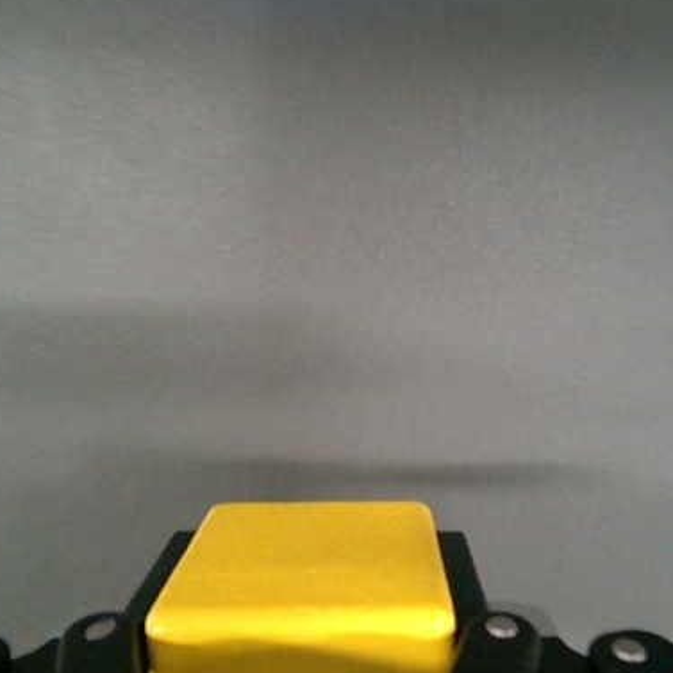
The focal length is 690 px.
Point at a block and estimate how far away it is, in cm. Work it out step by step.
Location: (302, 614)
Endpoints: (145, 630), (456, 630)
Size in the image = 456 - 145 = 311 px
Real size ≈ 5.0 cm
Distance = focal length × real size / size in the image = 690 × 5.0 / 311 = 11.1 cm
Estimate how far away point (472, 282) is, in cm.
22.5
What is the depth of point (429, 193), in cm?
22.0
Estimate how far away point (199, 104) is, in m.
0.215
